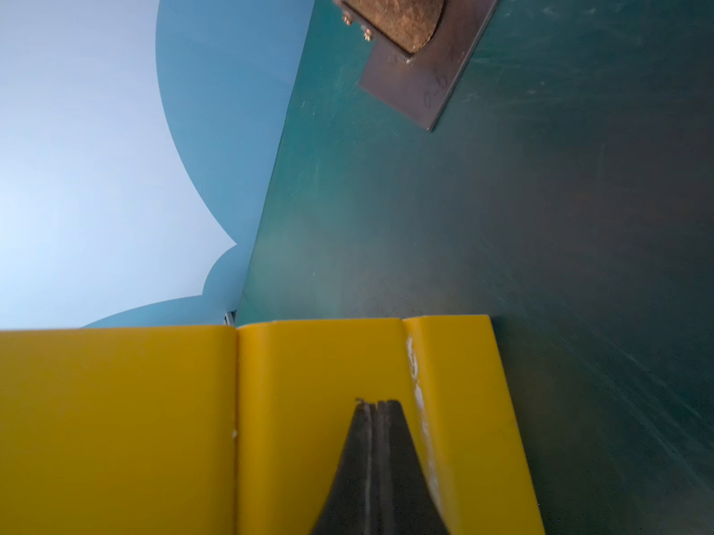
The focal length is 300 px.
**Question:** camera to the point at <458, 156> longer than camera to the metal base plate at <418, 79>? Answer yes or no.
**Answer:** No

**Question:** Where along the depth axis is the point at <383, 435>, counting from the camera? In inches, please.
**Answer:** 3.1 inches

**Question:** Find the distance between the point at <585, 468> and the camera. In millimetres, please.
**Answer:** 146 millimetres

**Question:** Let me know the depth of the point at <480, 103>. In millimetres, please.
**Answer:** 208 millimetres

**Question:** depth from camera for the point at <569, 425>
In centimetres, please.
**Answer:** 15.3 centimetres

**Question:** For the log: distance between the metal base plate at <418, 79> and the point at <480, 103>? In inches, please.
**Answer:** 3.0 inches

